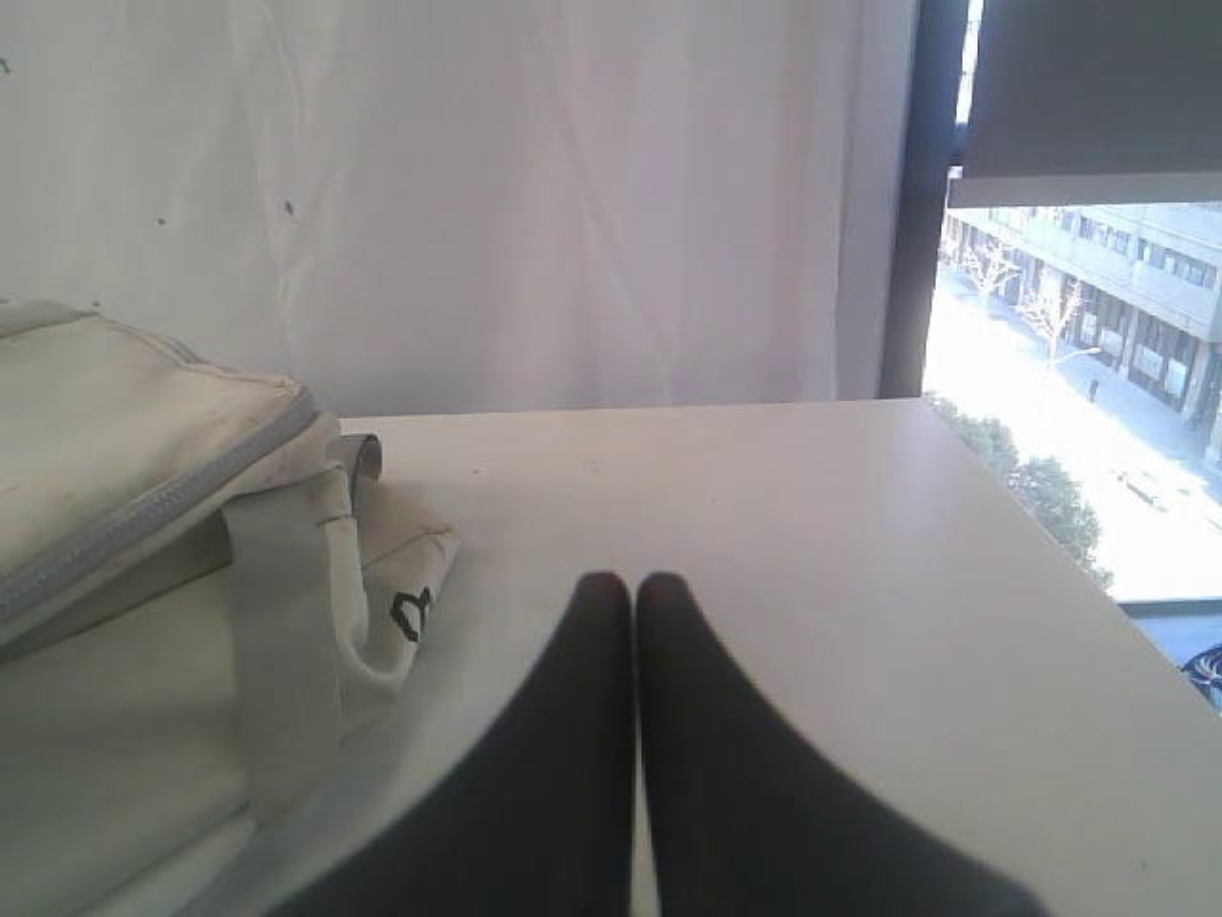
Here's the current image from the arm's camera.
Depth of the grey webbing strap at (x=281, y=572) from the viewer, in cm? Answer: approx. 40.1 centimetres
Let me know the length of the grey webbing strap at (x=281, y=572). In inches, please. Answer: approx. 5.0 inches
